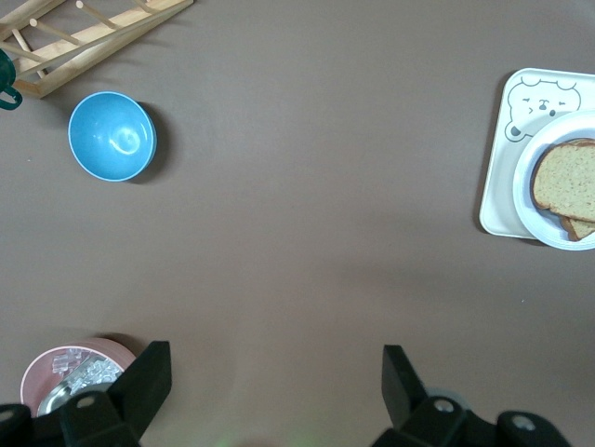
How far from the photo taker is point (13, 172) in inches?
24.39

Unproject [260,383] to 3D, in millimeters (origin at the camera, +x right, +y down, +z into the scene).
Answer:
(-75, 293, 676)

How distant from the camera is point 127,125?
581 millimetres

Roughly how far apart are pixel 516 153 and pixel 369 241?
281mm

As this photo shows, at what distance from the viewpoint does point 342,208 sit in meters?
0.61

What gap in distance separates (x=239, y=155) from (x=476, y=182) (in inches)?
15.75

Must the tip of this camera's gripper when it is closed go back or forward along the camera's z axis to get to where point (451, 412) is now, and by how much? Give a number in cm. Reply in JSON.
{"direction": "back", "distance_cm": 6.2}

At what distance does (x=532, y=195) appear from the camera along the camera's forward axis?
56.1cm

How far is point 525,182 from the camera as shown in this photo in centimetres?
56.8

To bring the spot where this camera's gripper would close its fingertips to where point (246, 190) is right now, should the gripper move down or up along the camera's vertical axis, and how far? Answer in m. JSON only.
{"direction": "up", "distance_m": 0.125}

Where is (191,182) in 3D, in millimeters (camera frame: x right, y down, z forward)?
(-185, -76, 614)

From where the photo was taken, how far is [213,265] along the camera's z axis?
63.9 centimetres

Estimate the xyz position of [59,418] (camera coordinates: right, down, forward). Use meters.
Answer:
(-0.067, 0.053, 0.100)

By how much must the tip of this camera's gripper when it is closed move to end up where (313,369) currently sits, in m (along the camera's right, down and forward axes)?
(0.035, 0.200, 0.503)

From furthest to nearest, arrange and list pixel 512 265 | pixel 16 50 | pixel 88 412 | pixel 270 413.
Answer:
pixel 270 413 > pixel 512 265 > pixel 16 50 > pixel 88 412

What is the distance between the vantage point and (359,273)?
0.63 meters

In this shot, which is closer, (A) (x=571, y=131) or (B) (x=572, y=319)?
(A) (x=571, y=131)

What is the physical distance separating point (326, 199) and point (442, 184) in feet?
0.64

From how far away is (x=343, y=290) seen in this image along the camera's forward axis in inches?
25.17

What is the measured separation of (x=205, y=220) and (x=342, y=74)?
13.04 inches

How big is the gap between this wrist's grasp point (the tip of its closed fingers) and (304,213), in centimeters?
46.2

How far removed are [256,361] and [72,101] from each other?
0.55 metres

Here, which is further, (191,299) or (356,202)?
(191,299)

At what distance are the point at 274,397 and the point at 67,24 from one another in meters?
0.73

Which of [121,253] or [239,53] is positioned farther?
[121,253]

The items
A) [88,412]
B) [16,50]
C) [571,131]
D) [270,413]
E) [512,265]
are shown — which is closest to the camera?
[88,412]

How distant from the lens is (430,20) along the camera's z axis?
1.832 feet
